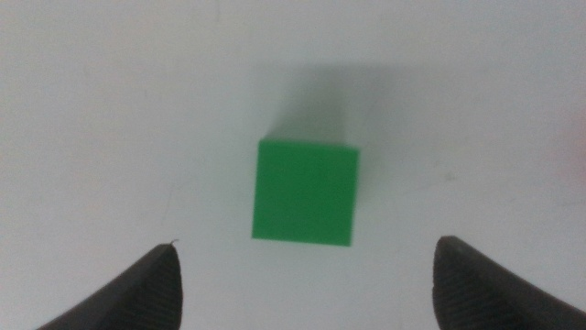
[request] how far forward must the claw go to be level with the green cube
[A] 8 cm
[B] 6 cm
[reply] [A]
